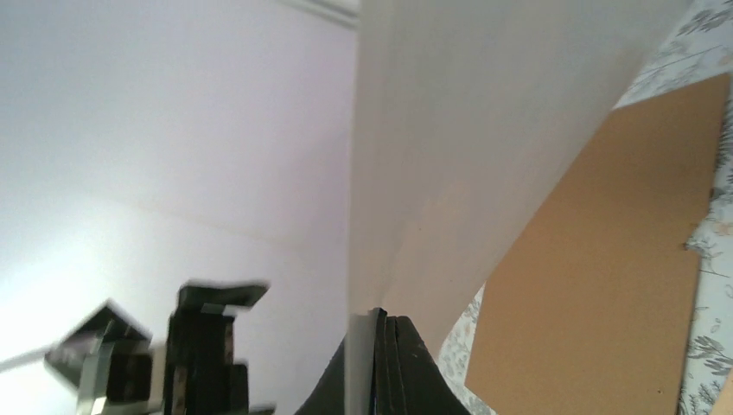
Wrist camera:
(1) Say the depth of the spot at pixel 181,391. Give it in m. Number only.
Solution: 0.31
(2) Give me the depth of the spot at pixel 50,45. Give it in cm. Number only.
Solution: 61
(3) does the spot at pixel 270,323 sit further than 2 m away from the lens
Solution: no
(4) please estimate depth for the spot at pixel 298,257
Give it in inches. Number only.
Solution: 29
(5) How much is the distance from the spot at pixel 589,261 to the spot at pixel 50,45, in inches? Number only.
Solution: 34
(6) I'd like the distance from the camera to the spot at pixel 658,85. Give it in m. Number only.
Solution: 0.40
